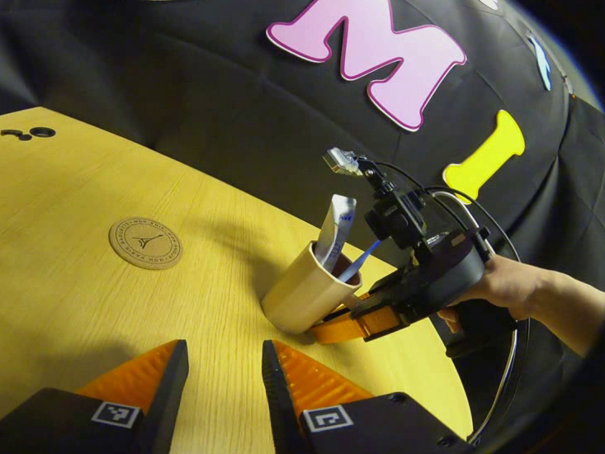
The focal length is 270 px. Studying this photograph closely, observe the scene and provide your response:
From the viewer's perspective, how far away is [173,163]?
0.482 m

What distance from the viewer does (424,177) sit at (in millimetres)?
564

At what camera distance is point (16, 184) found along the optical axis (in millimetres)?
168

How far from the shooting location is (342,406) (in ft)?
0.252

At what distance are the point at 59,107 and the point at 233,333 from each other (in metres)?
0.614

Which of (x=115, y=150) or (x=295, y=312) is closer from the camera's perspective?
(x=295, y=312)

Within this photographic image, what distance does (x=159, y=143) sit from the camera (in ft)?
1.473

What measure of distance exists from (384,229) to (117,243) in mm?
278

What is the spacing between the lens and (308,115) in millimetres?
448

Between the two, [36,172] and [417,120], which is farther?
[417,120]

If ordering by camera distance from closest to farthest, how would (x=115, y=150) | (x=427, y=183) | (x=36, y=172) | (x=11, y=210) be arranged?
(x=11, y=210)
(x=36, y=172)
(x=115, y=150)
(x=427, y=183)

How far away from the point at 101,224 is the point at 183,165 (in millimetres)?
300

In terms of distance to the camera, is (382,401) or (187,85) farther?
(187,85)

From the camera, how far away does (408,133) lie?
1.605 feet

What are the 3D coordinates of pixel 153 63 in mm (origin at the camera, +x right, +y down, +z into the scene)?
(-236, -337, 329)

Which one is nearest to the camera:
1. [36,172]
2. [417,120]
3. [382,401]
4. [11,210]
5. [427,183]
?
[382,401]

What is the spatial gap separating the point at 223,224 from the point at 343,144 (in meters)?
0.292

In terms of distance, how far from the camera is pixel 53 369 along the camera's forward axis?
9.2 centimetres

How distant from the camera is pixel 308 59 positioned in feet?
1.212

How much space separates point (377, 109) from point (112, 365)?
566mm

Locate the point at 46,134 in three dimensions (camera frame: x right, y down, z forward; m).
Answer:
(-0.428, -0.196, 0.269)

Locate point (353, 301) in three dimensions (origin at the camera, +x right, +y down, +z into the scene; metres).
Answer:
(0.060, 0.092, 0.281)

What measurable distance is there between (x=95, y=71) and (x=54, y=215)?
37.0 centimetres
